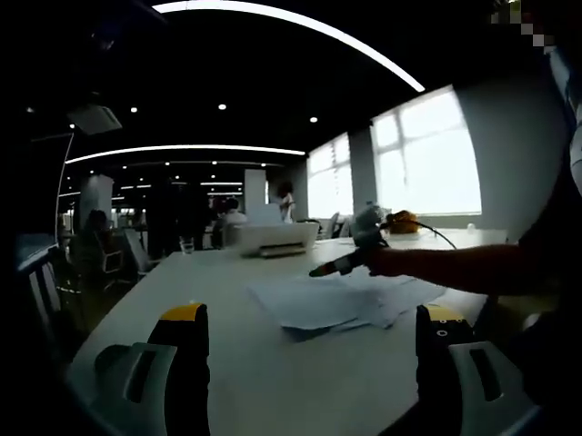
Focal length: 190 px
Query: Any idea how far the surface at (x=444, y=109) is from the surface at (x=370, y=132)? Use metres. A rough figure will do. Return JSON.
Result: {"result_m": 1.5}
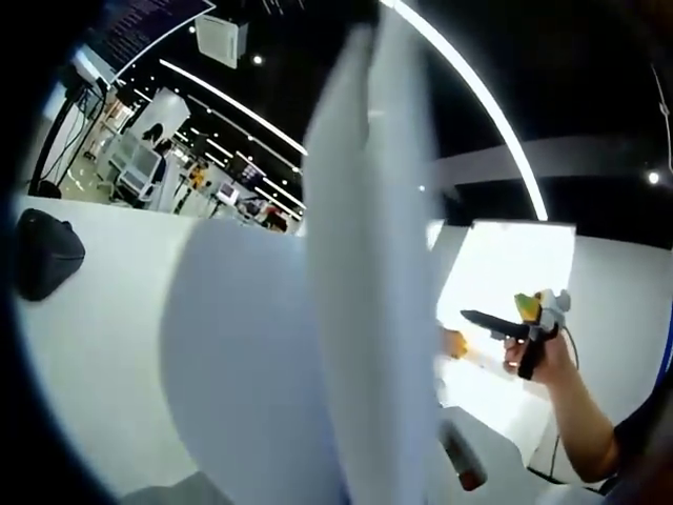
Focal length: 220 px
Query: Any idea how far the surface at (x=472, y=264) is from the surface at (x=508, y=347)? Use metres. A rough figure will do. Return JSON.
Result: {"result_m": 3.0}
